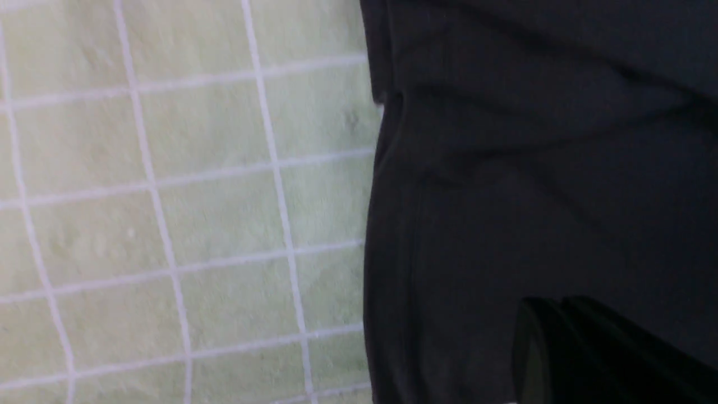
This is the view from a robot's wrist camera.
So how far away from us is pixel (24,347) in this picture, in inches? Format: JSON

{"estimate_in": 8.3}

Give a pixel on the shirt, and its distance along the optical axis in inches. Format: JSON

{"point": [533, 141], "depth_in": 8.2}

